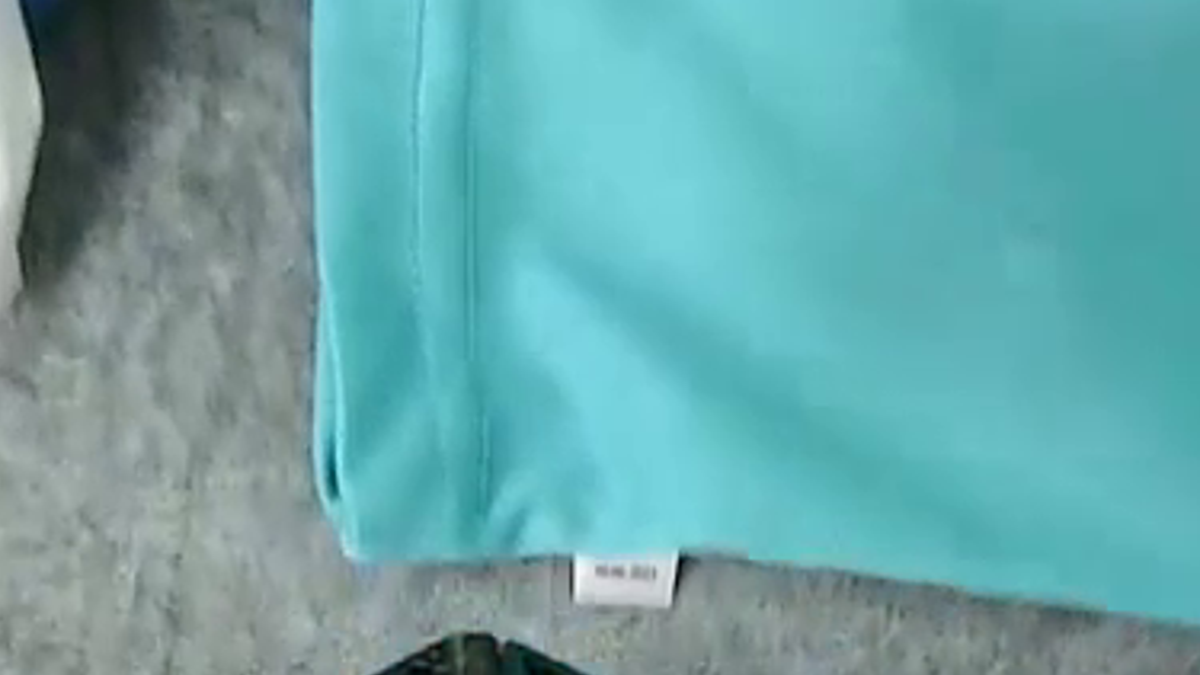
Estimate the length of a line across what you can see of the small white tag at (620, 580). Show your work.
Real size ≈ 1.5 cm
Opposite edges: (571, 580), (676, 580)
Size in pixels = 676 − 571 = 105 px
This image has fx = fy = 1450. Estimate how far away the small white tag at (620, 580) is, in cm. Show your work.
Distance from the camera = focal length × real size / size in pixels = 1450 × 1.5 / 105 = 20.7 cm
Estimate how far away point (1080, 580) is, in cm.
20.4
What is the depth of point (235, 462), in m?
0.201
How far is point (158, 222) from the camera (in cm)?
19.1
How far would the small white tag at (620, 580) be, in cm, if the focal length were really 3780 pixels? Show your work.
Distance from the camera = focal length × real size / size in pixels = 3780 × 1.5 / 105 = 54.0 cm
